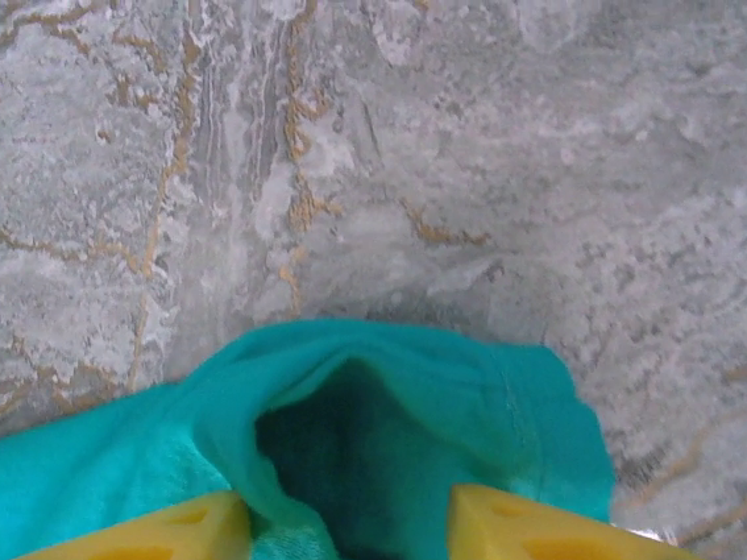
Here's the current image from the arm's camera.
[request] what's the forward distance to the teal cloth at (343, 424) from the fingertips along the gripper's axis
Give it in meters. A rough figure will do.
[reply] 0.02
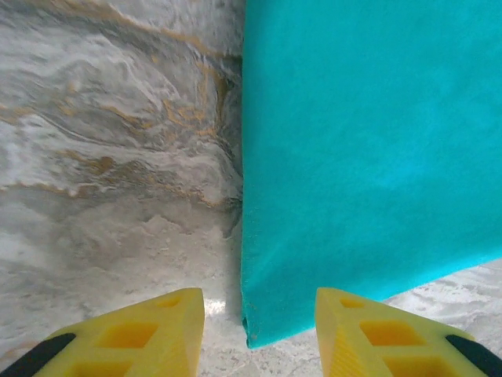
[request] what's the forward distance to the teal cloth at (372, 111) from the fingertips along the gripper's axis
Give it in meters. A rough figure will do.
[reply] 0.07
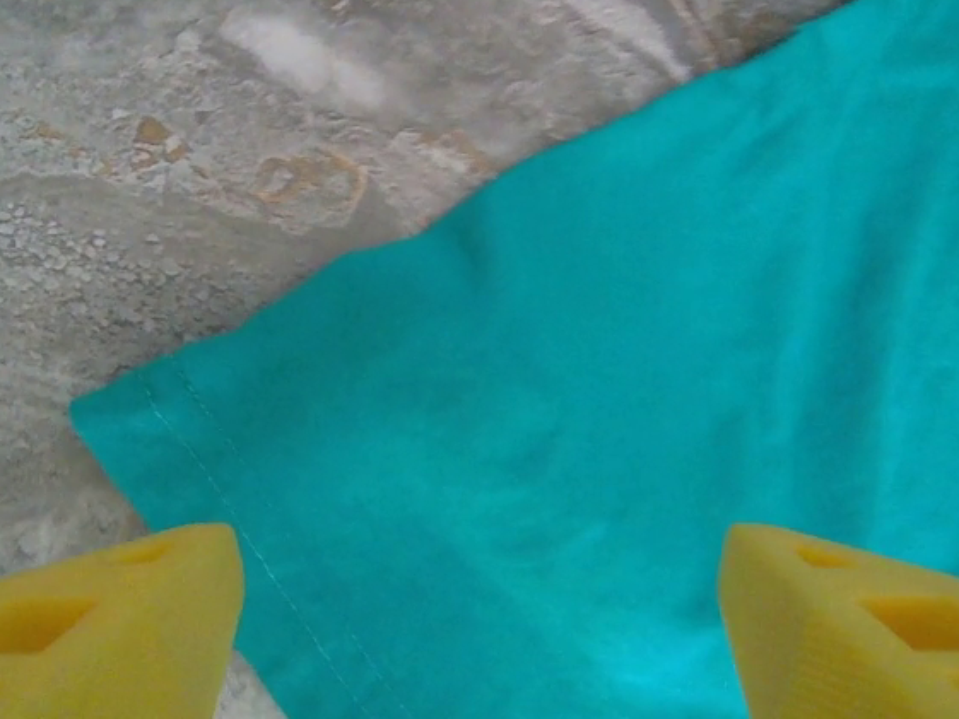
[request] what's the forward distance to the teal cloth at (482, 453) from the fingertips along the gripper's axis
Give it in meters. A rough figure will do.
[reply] 0.04
